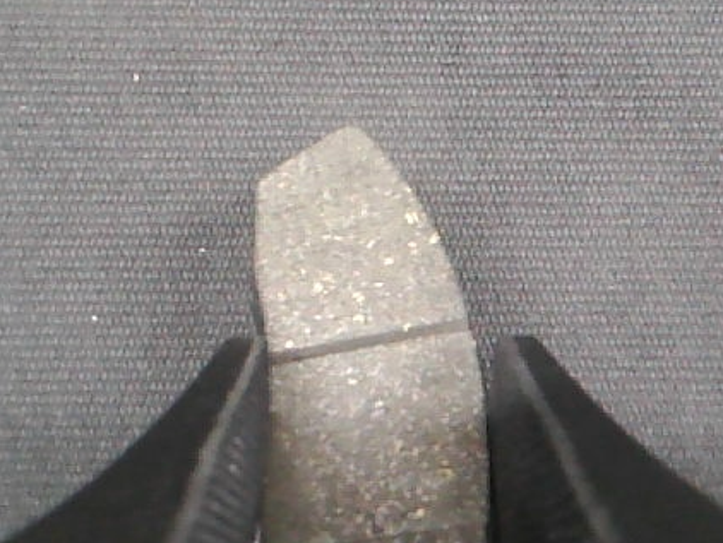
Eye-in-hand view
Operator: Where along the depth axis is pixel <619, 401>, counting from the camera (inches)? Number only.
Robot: 8
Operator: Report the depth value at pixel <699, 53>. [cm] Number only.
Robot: 19
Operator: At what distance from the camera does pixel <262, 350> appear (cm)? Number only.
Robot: 12
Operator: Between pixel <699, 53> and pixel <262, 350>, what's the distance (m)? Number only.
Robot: 0.13
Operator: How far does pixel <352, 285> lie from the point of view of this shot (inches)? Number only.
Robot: 6
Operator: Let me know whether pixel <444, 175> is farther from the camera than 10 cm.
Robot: Yes.
